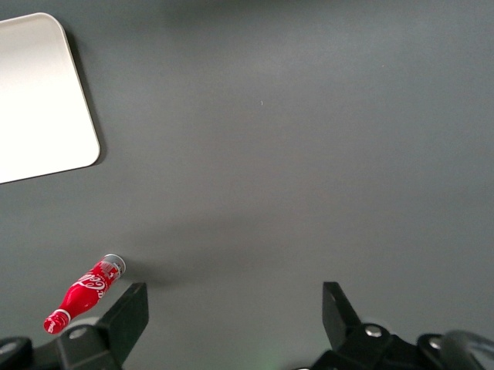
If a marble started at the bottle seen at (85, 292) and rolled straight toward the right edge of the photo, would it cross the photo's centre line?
yes
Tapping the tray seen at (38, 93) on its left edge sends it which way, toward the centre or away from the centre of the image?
toward the centre
